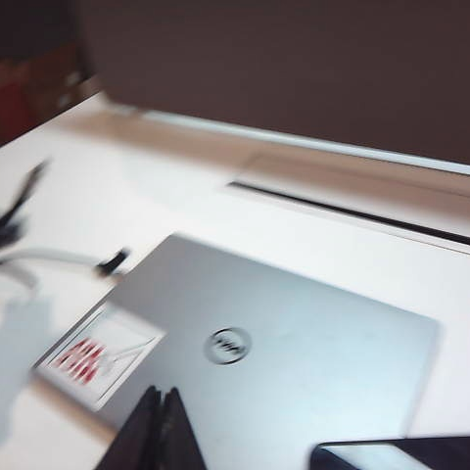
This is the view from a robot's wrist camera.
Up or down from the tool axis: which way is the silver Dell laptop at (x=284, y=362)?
Down.

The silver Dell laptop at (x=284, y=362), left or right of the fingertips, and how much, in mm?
Right by 74 millimeters.

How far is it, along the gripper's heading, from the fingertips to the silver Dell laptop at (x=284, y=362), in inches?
8.6 inches.

